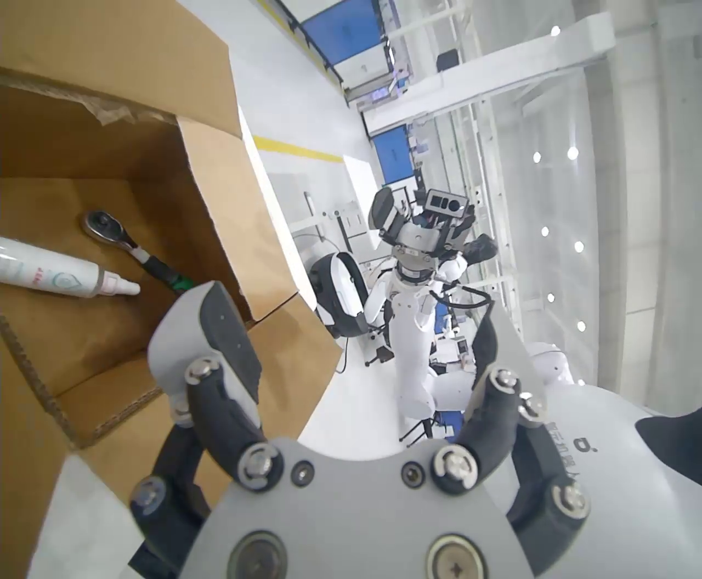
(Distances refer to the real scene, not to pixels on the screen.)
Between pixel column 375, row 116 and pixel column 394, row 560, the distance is 21.7 feet.
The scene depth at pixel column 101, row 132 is 0.7 feet.
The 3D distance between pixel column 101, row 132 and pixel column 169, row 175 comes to 0.4 feet.
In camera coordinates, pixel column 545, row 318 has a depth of 21.5 feet.
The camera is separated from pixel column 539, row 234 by 20.2 feet.
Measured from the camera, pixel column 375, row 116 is 18.0 feet away.
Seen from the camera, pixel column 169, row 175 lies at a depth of 1.2 feet.
